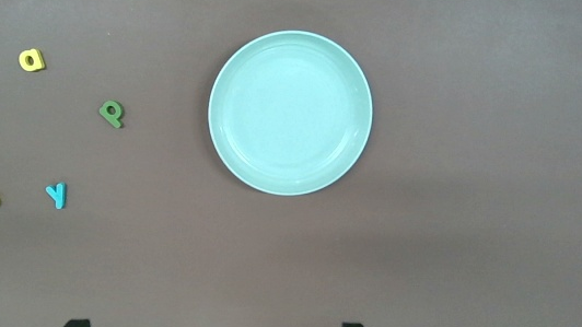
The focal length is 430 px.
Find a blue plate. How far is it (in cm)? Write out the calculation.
Position in the image: (290, 104)
Opposite edges: (290, 31), (290, 195)
Size in pixels = 195 - 31 = 164 px
Real size ≈ 19.9 cm
Distance from the camera = focal length × real size / size in pixels = 430 × 19.9 / 164 = 52.2 cm
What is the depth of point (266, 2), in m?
0.503
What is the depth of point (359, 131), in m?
0.522
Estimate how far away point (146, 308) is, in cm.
60.3
